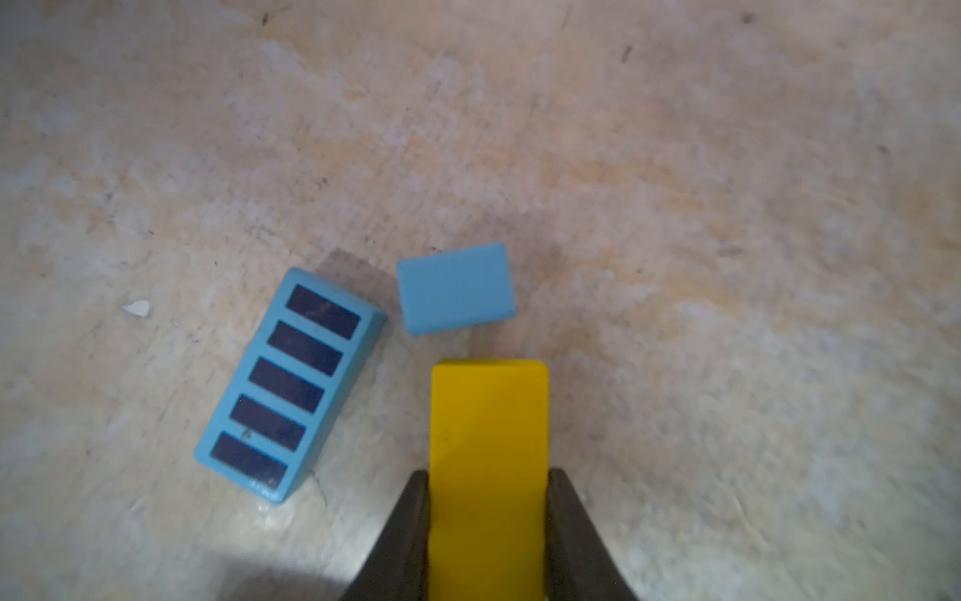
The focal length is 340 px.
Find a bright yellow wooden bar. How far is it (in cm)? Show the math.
Pixel: (488, 397)
Endpoints: (429, 480), (546, 481)
Span in the image = sqrt((546 - 429)^2 + (481 - 480)^2) = 117 px
Physical span: about 2.8 cm
Distance from the camera = focal length * physical span / span in the image = 340 * 2.8 / 117 = 8.1 cm
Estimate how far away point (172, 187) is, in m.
0.114
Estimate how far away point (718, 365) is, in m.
0.115
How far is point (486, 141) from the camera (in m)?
0.118
